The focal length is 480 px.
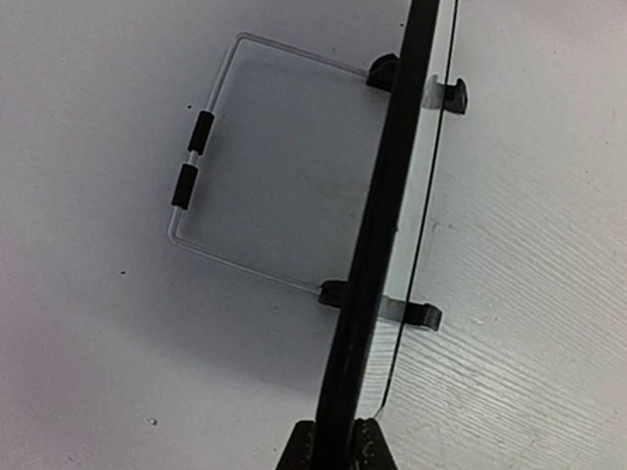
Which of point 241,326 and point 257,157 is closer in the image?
point 241,326

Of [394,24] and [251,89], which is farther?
[394,24]

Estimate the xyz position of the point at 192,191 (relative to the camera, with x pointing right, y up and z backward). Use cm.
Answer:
(-7.7, 2.7, -29.8)

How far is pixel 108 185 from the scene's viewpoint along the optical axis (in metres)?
0.29

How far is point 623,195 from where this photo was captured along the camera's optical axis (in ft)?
1.08

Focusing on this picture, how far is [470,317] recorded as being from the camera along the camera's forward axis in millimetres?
294

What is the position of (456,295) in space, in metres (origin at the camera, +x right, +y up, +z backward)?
(0.092, -0.040, -0.297)

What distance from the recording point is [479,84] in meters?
0.34

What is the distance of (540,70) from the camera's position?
349mm

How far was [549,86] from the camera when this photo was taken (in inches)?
13.61

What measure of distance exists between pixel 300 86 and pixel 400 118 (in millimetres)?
262

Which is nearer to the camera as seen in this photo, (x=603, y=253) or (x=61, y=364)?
(x=61, y=364)

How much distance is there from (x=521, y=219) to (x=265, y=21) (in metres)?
0.24

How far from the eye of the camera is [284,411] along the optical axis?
0.889ft

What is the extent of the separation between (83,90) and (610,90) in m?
0.44

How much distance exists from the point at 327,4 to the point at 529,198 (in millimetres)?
214

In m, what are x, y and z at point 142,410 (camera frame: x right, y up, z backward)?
(-0.103, -0.106, -0.263)

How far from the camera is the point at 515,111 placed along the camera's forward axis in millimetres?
336

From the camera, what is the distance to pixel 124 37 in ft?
1.06

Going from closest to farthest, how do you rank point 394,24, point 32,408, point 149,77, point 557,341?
1. point 32,408
2. point 557,341
3. point 149,77
4. point 394,24

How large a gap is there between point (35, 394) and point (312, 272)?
0.640 ft

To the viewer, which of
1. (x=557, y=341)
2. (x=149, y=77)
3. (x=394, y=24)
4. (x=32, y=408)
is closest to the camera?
(x=32, y=408)

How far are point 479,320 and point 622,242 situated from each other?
14.2 centimetres
